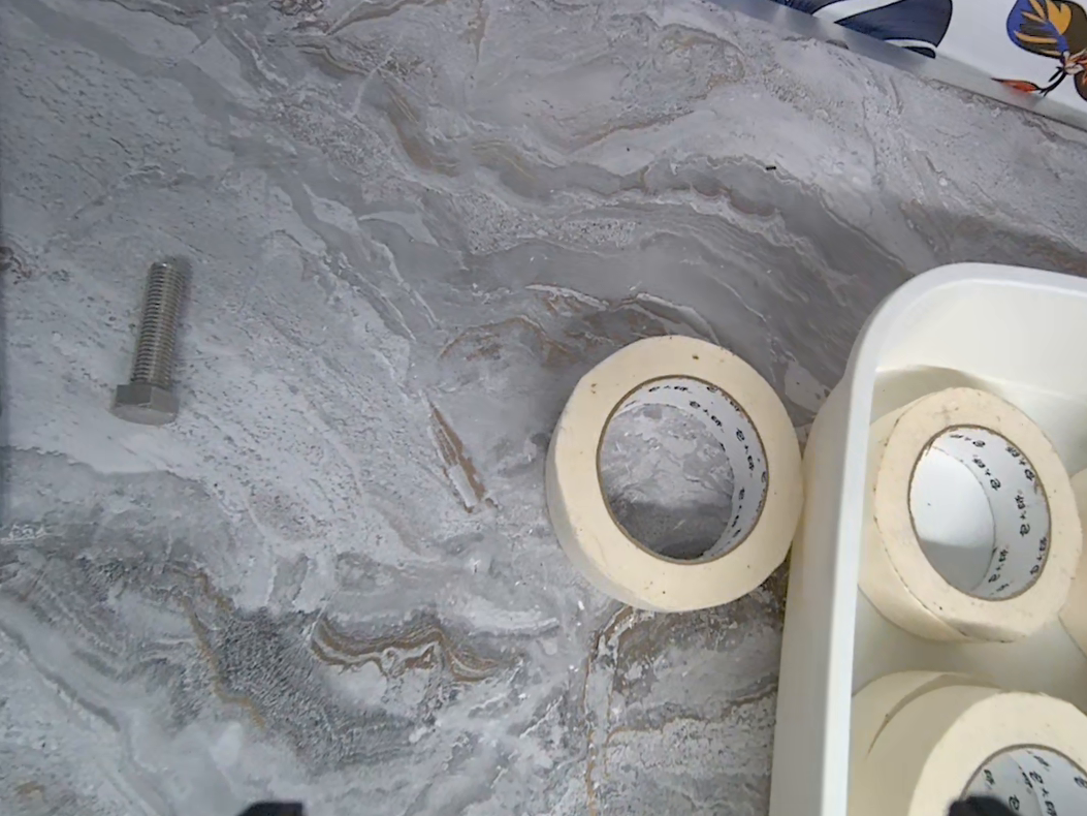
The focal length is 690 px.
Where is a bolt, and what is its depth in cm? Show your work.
Position in the image: (142, 401)
Opposite edges: (143, 422), (158, 261)
Size in the image = √((158 − 143)² + (422 − 261)²) = 162 px
Actual size ≈ 6.8 cm
Distance from the camera = focal length × actual size ÷ size in the image = 690 × 6.8 ÷ 162 = 29.0 cm
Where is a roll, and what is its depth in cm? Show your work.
Position in the image: (673, 371)
Opposite edges: (674, 336), (674, 610)
Size in the image = 610 − 336 = 274 px
Actual size ≈ 11.5 cm
Distance from the camera = focal length × actual size ÷ size in the image = 690 × 11.5 ÷ 274 = 29.0 cm
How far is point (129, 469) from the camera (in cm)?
28.5
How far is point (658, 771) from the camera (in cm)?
30.7
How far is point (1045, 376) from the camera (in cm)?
37.5
